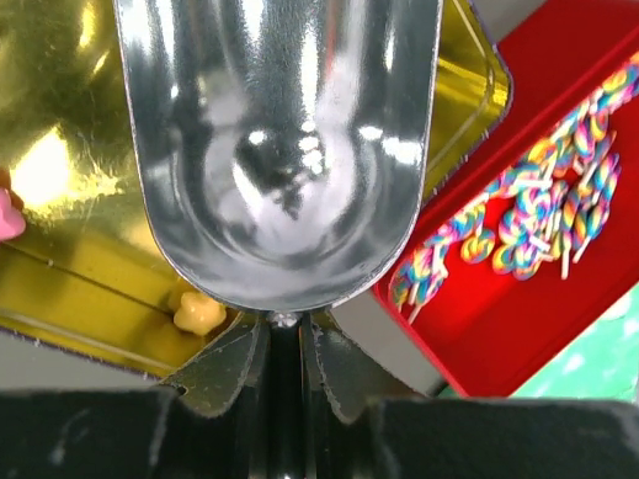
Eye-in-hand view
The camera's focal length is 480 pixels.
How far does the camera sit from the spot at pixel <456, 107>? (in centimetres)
Somewhere near 19.0 centimeters.
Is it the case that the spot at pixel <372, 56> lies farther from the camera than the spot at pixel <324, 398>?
yes
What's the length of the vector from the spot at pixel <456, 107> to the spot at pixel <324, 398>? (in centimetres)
Approximately 15.0 centimeters.
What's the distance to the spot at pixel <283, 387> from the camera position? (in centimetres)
Estimated at 9.8 centimeters.
